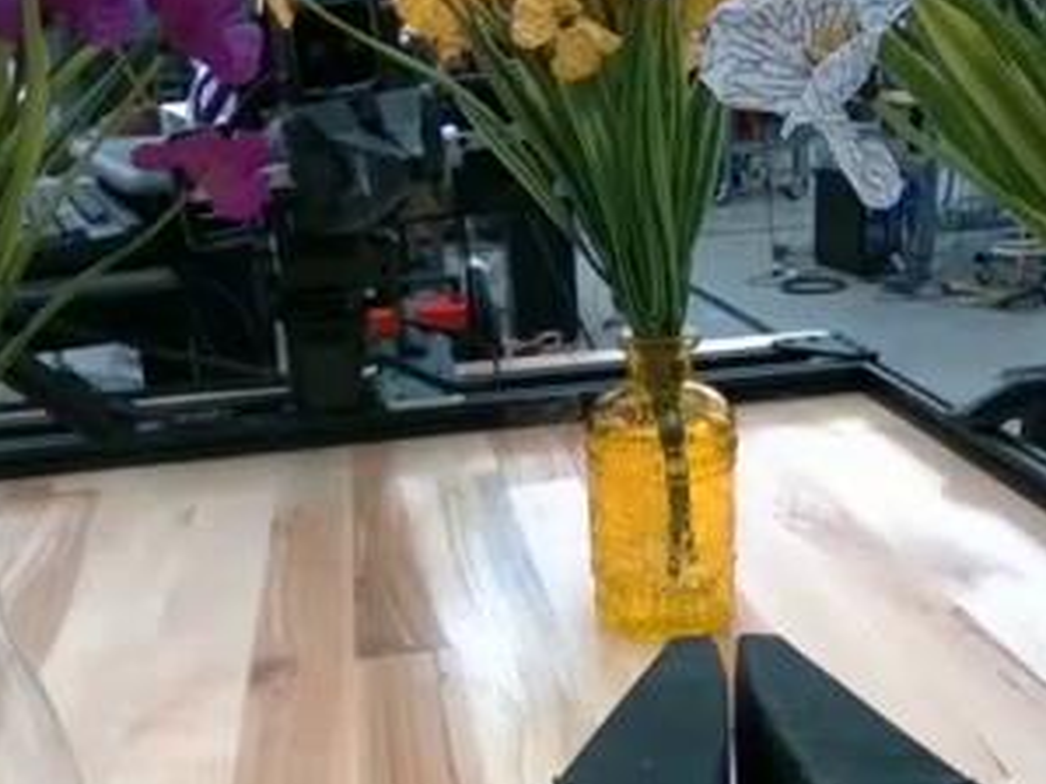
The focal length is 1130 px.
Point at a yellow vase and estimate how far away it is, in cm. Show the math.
Position in the image: (662, 432)
Endpoints: (589, 488), (732, 488)
Size in the image = 732 − 589 = 143 px
Physical size ≈ 6.5 cm
Distance from the camera = focal length × physical size ÷ size in the image = 1130 × 6.5 ÷ 143 = 51.4 cm
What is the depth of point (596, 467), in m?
0.516
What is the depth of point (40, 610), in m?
0.582
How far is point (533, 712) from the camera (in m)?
0.481
